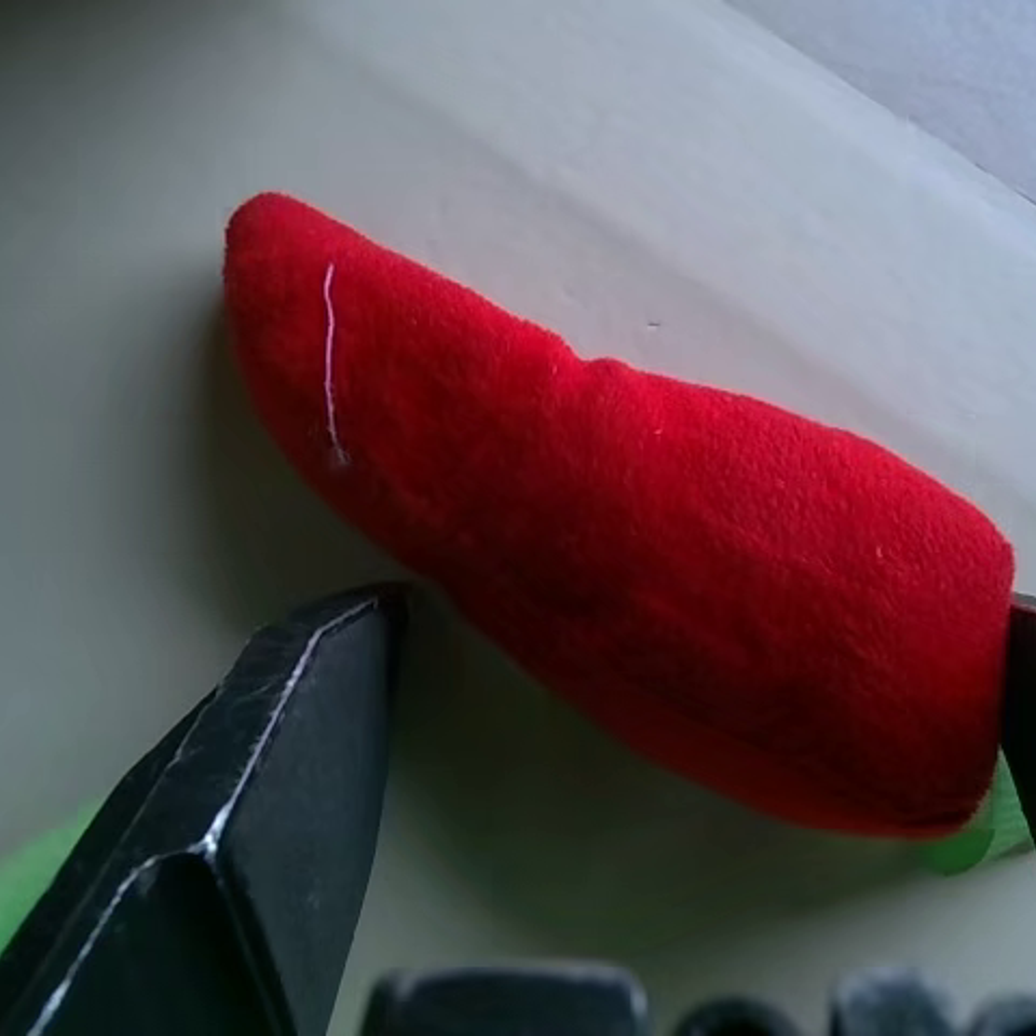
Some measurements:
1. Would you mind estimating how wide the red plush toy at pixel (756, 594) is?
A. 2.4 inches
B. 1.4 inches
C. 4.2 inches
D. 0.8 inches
B
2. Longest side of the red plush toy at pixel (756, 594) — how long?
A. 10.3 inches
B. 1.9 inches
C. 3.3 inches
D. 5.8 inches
C
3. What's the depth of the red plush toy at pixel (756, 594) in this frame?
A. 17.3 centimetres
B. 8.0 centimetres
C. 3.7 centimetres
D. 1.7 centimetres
B
